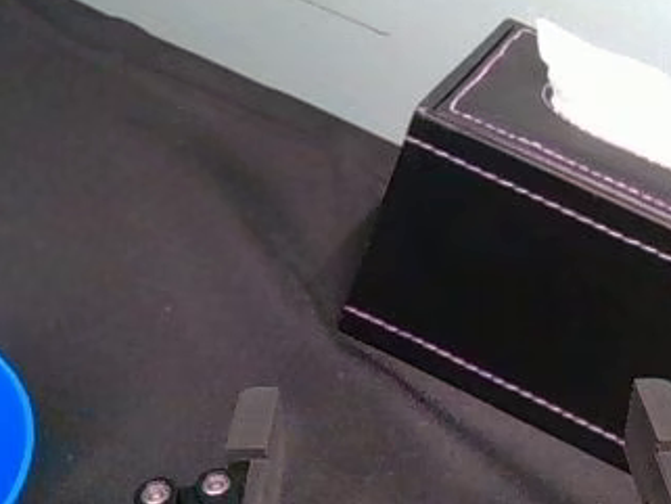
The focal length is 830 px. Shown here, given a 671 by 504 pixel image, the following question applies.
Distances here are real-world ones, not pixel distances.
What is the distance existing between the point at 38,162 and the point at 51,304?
0.277 ft

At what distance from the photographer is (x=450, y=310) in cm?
28.4

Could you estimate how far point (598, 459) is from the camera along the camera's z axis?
0.943 feet

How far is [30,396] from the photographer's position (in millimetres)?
251

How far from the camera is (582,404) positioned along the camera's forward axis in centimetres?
28.0

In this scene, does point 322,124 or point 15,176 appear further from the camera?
point 322,124

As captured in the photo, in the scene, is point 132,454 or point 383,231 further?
point 383,231

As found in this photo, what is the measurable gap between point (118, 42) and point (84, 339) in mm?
219

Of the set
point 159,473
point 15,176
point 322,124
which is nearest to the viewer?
point 159,473

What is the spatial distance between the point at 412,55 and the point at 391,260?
43.4 cm

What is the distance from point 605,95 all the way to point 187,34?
549mm

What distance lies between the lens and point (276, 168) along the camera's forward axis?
1.258 ft

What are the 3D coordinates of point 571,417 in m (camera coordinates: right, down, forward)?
(0.083, 0.058, 0.284)

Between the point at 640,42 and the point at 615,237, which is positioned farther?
the point at 640,42

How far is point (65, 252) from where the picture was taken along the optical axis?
30.5 centimetres

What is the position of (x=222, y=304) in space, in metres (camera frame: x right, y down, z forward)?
(-0.040, 0.019, 0.303)

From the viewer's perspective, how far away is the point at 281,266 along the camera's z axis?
0.328 m

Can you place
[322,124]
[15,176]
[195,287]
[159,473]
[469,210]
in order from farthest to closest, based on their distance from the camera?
[322,124], [15,176], [195,287], [469,210], [159,473]

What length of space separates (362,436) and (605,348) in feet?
0.278

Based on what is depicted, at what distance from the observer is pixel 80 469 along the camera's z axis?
0.235 m

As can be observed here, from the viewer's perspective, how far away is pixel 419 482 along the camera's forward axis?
259 mm

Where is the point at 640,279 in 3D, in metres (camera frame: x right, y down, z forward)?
(0.095, 0.008, 0.249)

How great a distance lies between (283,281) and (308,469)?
0.289 feet
